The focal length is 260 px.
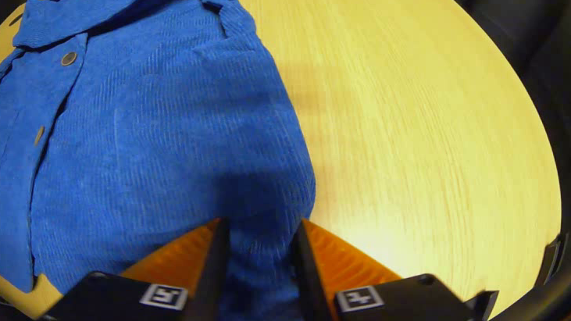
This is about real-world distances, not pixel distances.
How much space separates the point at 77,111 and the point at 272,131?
171 mm

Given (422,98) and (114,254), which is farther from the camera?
(422,98)

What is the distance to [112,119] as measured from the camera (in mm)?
159

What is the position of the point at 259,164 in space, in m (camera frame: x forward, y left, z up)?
(0.156, 0.016, -0.003)

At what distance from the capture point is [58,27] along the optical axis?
18.1 cm

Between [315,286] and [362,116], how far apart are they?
144mm

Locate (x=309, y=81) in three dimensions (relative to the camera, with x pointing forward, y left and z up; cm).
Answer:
(19.6, -2.1, 7.3)

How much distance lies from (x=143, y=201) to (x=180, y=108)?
0.080 m

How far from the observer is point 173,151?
0.507 feet

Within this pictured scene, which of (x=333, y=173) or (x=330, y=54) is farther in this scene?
(x=330, y=54)

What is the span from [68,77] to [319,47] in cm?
25.9

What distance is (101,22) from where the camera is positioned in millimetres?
176

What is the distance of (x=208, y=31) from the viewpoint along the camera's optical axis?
0.201m

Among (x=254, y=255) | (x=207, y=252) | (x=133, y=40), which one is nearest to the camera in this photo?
(x=207, y=252)

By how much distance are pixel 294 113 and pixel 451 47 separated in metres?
0.250

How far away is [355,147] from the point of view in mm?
177

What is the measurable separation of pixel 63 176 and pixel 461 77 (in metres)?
0.398

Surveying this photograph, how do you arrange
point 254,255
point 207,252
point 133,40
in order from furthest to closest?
1. point 133,40
2. point 254,255
3. point 207,252

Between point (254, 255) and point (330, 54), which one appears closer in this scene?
point (254, 255)

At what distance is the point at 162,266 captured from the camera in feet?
0.295

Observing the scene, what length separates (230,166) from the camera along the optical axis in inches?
6.10

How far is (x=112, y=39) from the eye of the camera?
191 mm

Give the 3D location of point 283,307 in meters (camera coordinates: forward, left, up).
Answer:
(0.125, -0.002, -0.100)
